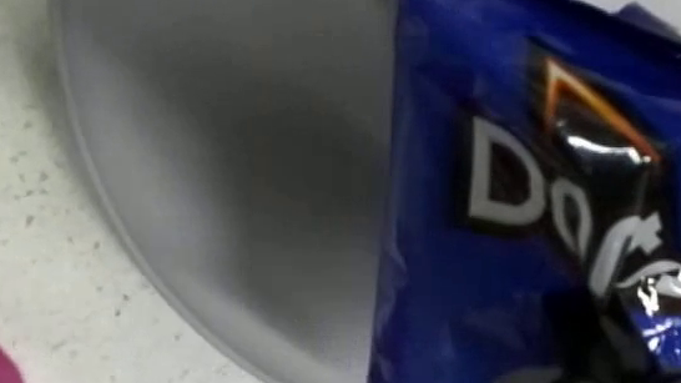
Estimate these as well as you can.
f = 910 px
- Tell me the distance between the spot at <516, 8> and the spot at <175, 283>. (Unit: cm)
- 15.6 cm
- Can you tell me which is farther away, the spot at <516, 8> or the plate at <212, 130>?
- the plate at <212, 130>
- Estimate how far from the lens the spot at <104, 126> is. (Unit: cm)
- 25.8 cm
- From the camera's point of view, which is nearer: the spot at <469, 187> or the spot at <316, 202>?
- the spot at <469, 187>
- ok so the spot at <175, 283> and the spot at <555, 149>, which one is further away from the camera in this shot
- the spot at <175, 283>
